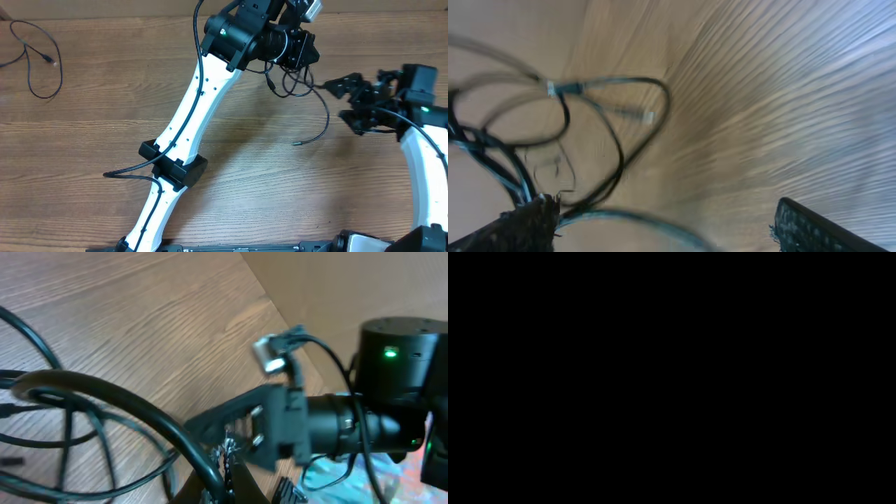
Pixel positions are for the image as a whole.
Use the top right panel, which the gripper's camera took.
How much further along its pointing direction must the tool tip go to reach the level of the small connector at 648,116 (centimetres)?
Approx. 30.8cm
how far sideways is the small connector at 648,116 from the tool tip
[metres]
0.041m to the left
